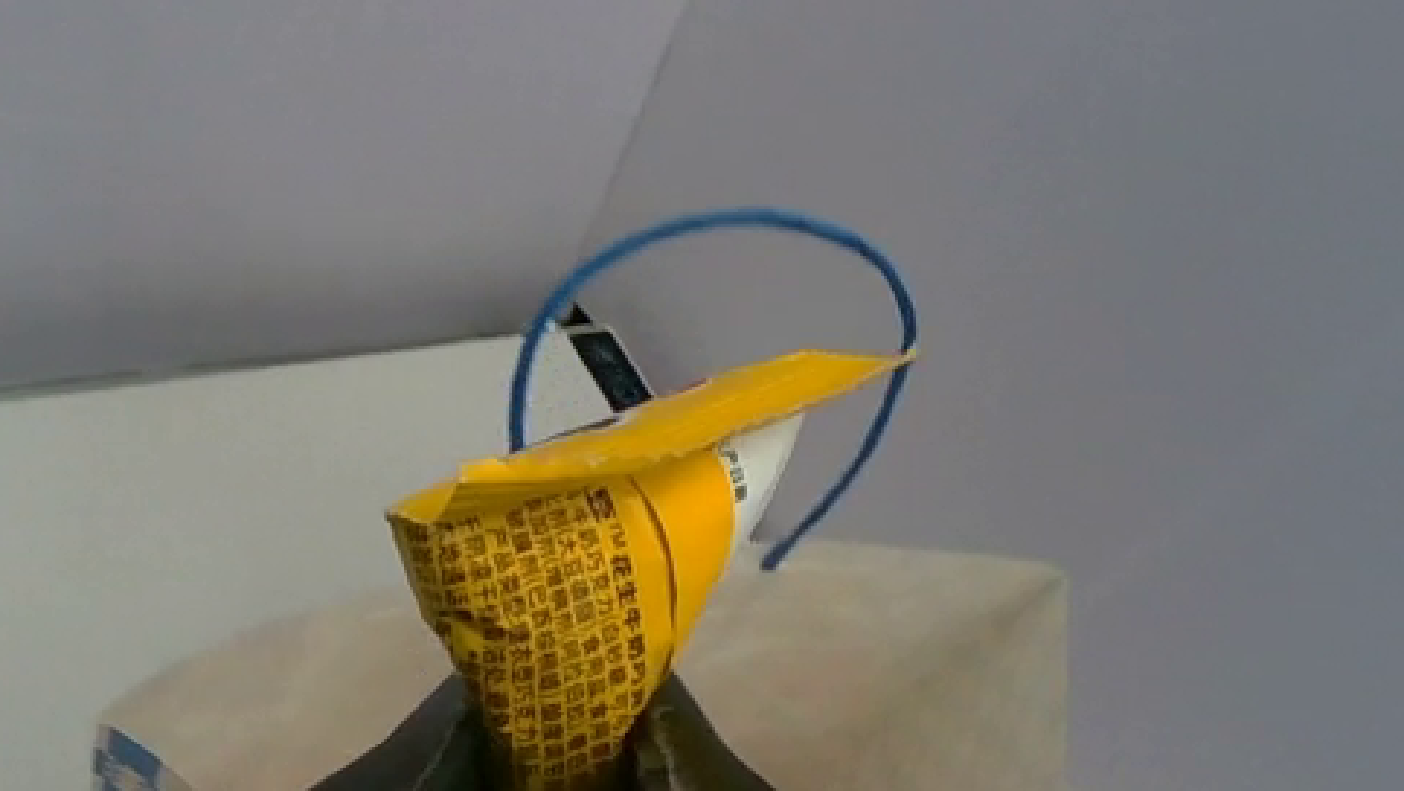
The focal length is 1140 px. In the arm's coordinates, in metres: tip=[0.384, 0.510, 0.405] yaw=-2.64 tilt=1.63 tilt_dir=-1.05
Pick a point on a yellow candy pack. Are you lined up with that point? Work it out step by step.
Yellow candy pack: at (565, 565)
Spot straight below the gripper: (566, 679)
Gap right in the image ≈ -0.012 m
Gap up in the image ≈ -0.015 m (as if seen from straight overhead; perspective puts the point's pixel above the landing spot)
Image right, in the arm's axes = (cos(yaw), sin(yaw)) = (cos(-2.64), sin(-2.64)) = (-0.877, -0.481)
Image up, in the arm's axes = (-sin(yaw), cos(yaw)) = (0.481, -0.877)
Move = gap right * image right + gap up * image up = -0.012 * (-0.877, -0.481) + (-0.015) * (0.481, -0.877) = (0.003, 0.019) m
Goal = tip + move = (0.384, 0.510) + (0.003, 0.019) = (0.387, 0.529) m
Distance to move = sqrt(0.003^2 + 0.019^2) = 0.019 m
Lined up (within 0.02 m)? 0.019 < 0.02, so yes
